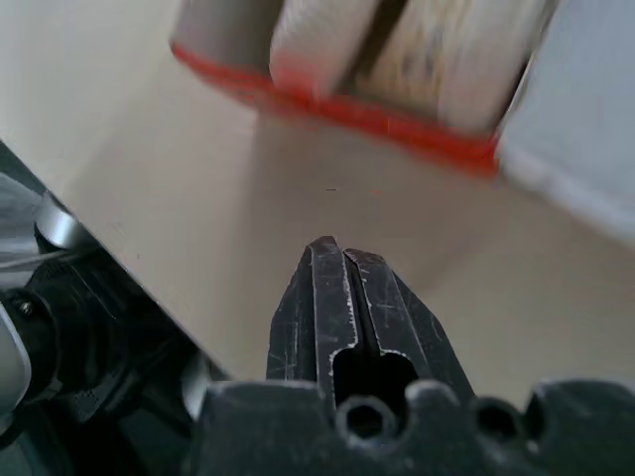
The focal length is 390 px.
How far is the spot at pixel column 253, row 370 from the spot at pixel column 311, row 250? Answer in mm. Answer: It's about 152 mm.
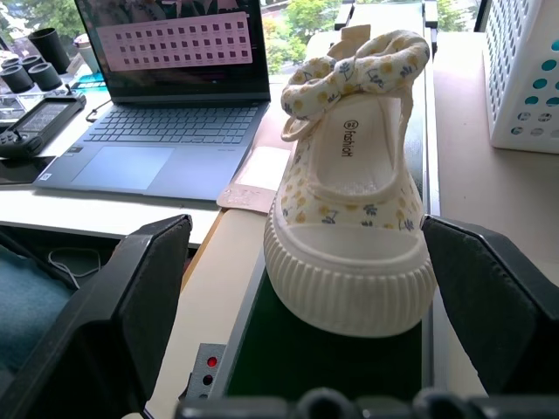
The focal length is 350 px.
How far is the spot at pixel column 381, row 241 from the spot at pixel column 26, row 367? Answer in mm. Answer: It's about 130 mm.
